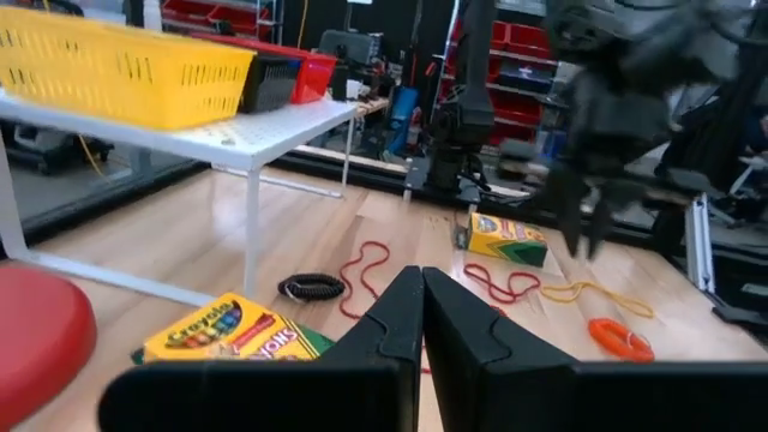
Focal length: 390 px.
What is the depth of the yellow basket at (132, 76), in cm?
26.0
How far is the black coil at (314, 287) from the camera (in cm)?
35.5
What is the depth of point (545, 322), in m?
0.380
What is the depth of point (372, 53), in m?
2.617
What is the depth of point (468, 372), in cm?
6.5
